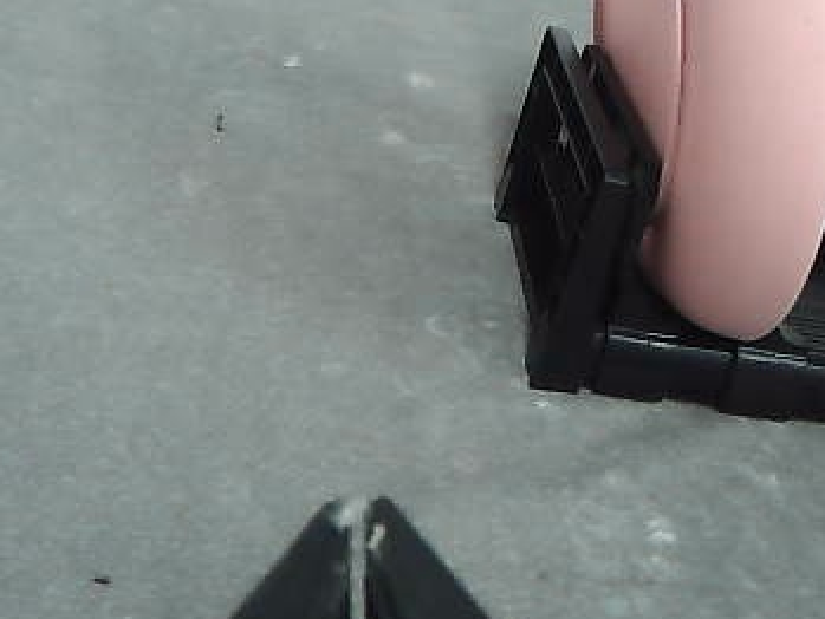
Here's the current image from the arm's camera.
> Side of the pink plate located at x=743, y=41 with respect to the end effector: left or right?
right
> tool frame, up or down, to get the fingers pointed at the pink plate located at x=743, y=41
up
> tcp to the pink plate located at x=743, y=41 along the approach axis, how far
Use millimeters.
161
